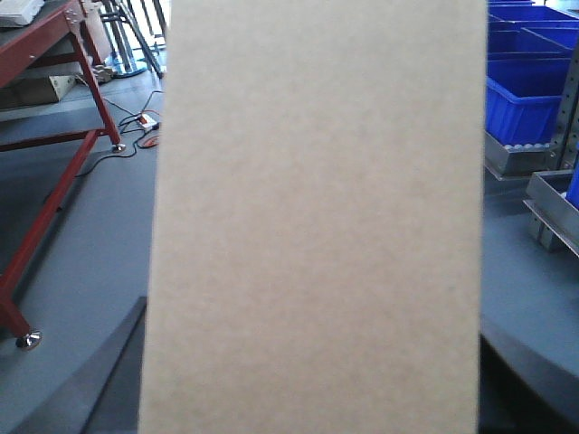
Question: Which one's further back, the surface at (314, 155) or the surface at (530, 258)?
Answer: The surface at (530, 258), I'd say.

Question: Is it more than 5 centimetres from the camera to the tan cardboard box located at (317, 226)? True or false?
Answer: true

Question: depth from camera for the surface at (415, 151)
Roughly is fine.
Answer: Approximately 7 centimetres.

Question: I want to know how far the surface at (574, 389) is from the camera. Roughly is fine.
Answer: Maybe 7 centimetres.

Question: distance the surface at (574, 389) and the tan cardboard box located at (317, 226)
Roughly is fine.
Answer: My estimate is 5 centimetres.

